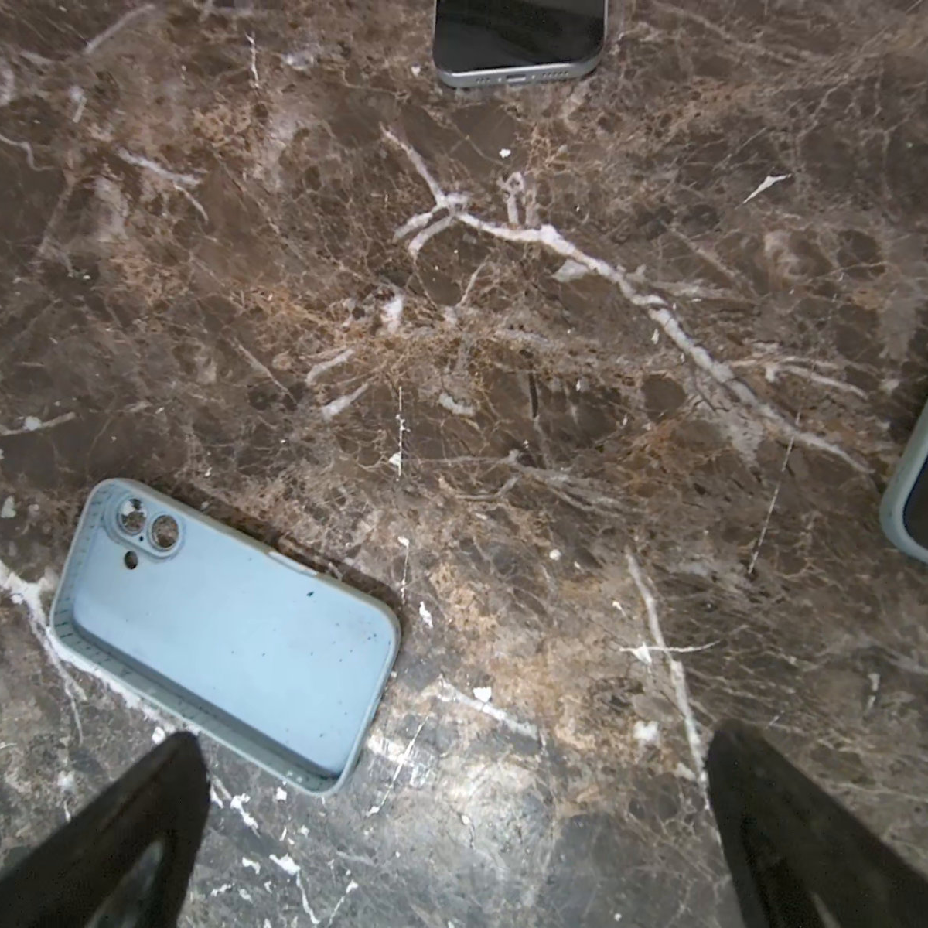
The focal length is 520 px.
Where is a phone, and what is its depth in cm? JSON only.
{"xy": [498, 40], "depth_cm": 21.2}
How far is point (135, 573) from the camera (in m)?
0.230
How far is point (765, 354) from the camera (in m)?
0.193
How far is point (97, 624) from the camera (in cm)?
23.3
